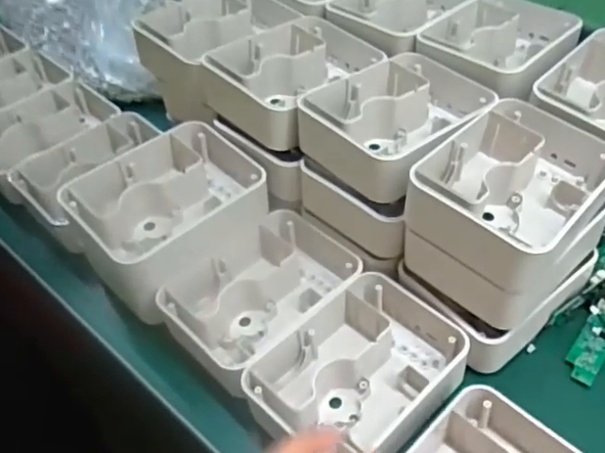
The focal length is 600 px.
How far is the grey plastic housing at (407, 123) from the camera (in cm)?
45.5
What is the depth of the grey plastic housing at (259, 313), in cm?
45.3
